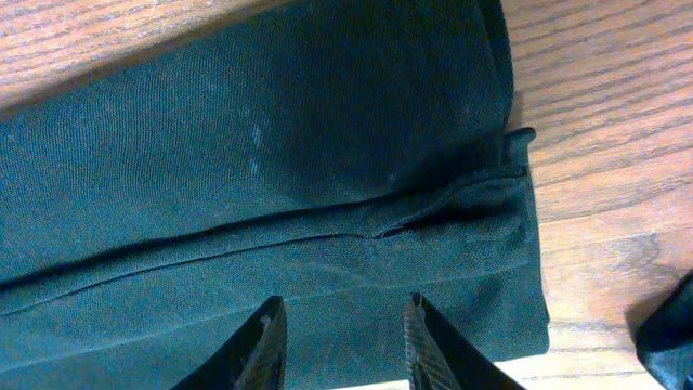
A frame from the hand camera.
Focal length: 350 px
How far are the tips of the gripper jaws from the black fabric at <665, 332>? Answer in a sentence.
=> The distance separating the black fabric at <665, 332> from the fingertips is 15.6 cm.
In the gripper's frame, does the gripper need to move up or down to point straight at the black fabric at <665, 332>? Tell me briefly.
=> Move the gripper down.
